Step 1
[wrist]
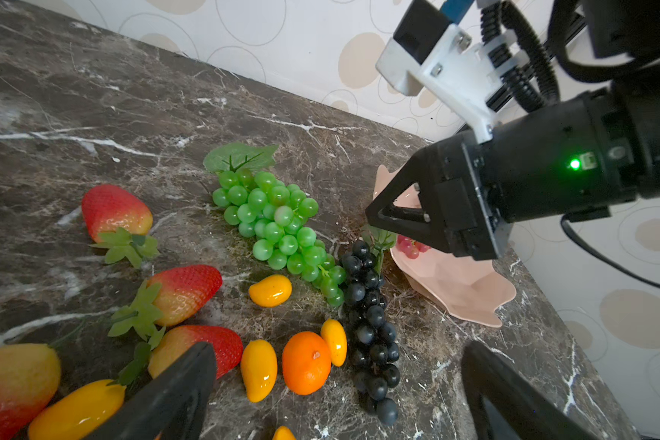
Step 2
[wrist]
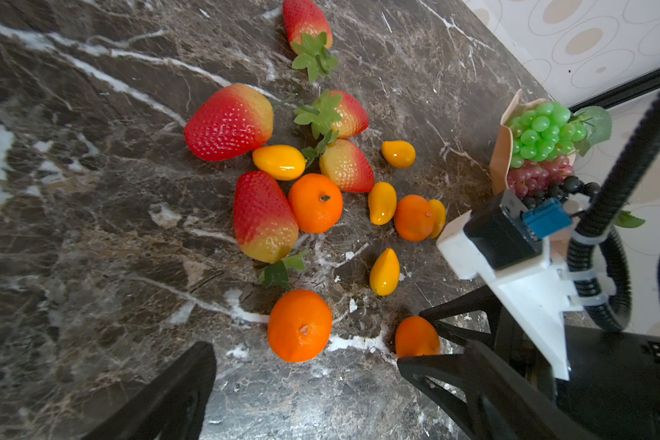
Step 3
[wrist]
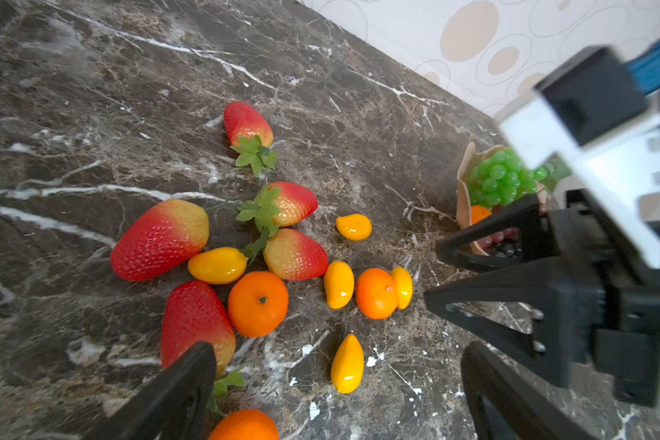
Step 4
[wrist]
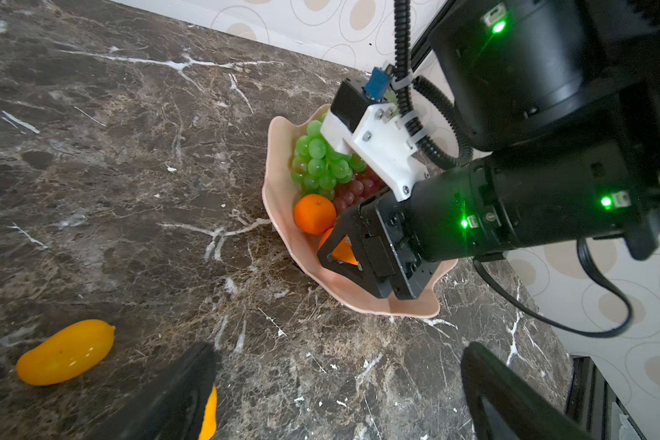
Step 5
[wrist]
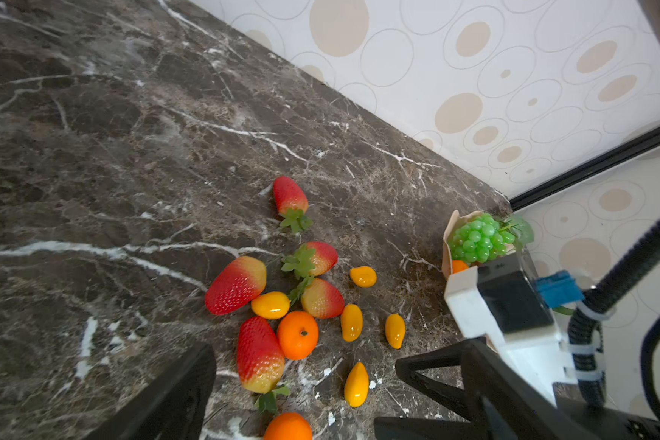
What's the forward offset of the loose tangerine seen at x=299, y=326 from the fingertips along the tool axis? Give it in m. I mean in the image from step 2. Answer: 0.050
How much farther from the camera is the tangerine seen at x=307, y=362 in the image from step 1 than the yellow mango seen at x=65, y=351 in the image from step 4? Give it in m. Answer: 0.061
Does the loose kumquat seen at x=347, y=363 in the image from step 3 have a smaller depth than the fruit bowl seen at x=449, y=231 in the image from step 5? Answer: Yep.
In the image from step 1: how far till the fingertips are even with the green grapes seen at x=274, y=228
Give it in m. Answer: 0.149
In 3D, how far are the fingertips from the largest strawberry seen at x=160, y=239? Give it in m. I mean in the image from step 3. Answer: 0.139
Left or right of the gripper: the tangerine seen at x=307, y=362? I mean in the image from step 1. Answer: left
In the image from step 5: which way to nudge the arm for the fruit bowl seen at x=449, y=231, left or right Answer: right
